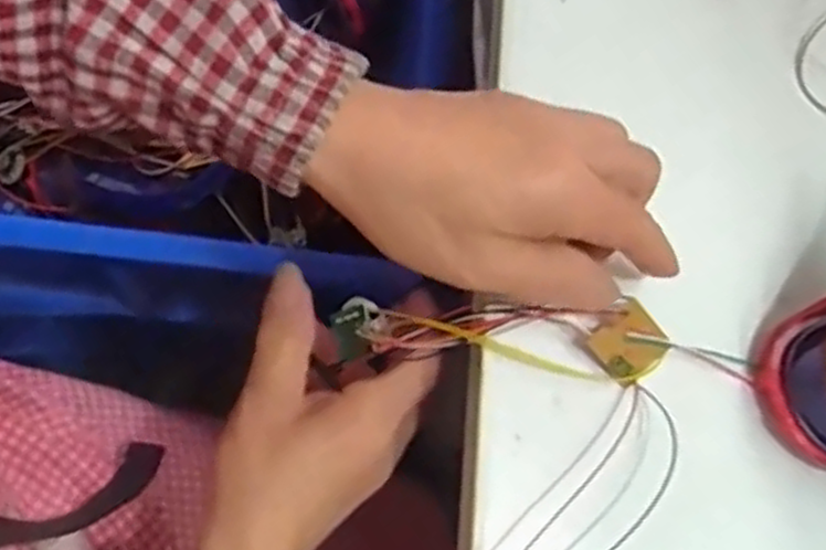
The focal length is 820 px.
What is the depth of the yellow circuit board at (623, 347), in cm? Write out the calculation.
Opposite edges: (603, 316), (651, 372)
True size ≈ 2.8 cm
Apparent size = √((651 - 603)² + (372 - 316)²) = 74 px
Distance = focal length × true size / apparent size = 820 × 2.8 / 74 = 31.0 cm
